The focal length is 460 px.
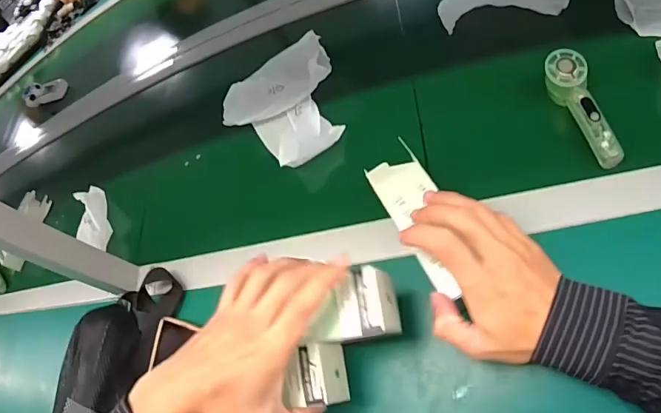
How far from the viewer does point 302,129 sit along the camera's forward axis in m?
0.509

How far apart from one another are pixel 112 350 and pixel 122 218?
0.876 feet

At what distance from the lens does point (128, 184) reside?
663 millimetres

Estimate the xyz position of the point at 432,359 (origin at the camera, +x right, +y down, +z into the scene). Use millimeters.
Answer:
(88, 130, 366)

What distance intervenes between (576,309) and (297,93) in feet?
1.290

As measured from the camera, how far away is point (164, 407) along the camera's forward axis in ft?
0.947

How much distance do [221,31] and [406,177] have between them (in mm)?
523

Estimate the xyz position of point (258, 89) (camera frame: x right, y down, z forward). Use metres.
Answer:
(-0.091, -0.149, 0.559)

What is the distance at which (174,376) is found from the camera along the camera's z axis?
301 mm

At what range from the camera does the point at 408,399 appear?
1.196 ft

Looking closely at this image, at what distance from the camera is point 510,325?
29.5 cm

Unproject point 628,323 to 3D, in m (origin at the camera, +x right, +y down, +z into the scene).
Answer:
(0.217, 0.082, 0.269)

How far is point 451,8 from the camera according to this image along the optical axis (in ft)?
1.597

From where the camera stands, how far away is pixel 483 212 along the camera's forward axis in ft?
1.065

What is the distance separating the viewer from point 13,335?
0.679m
